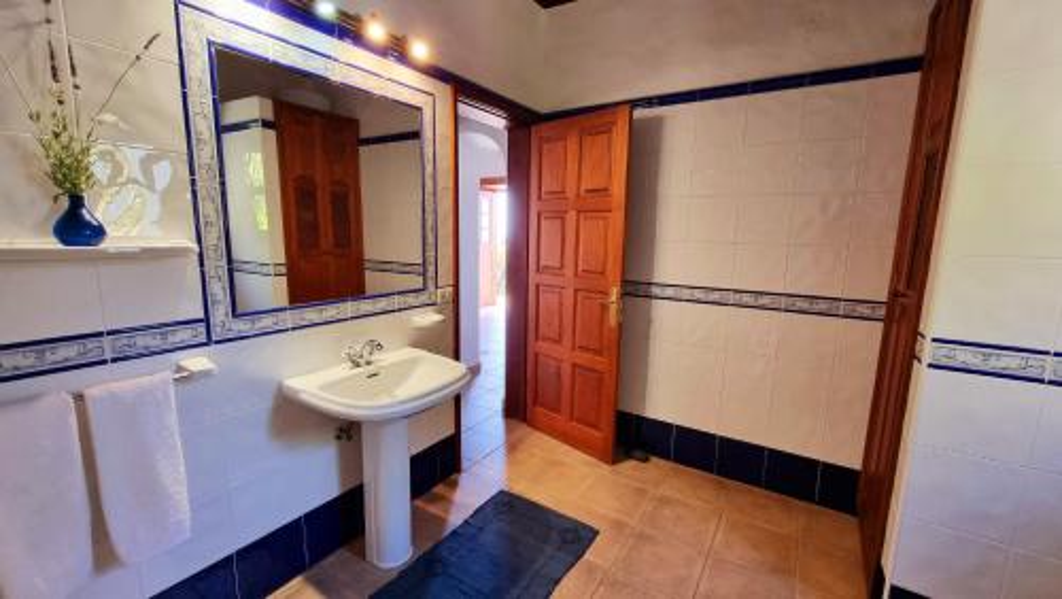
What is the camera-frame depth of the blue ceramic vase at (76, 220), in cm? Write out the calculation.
Edges: (52, 229), (106, 230)
Actual span across the line of sight ≈ 13.2 cm
Span in the image = √((106 - 52)² + (230 - 229)²) = 54 px
Focal length ≈ 440 px
Distance from the camera = focal length · actual span / span in the image = 440 · 13.2 / 54 = 107.6 cm
